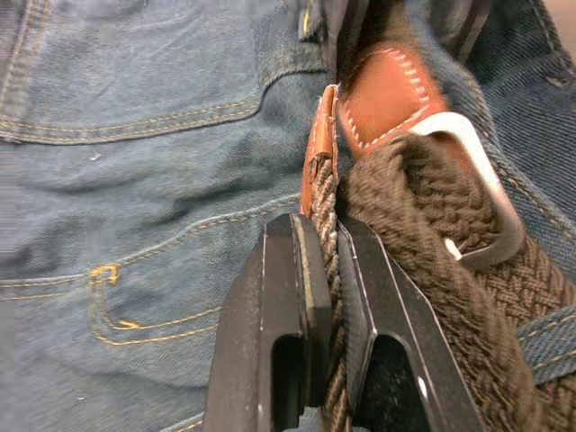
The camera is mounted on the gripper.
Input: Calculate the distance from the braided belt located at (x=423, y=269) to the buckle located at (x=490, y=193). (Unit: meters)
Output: About 0.032 meters apart.
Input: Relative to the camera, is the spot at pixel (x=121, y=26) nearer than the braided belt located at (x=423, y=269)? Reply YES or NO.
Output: NO
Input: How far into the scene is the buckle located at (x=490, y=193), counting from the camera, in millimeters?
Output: Its depth is about 90 millimeters.
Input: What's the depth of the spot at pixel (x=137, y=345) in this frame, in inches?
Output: It's about 5.6 inches away.
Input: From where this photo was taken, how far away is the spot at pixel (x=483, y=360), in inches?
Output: It's about 2.6 inches away.
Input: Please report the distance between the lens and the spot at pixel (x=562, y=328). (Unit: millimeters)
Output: 77 millimeters, roughly.
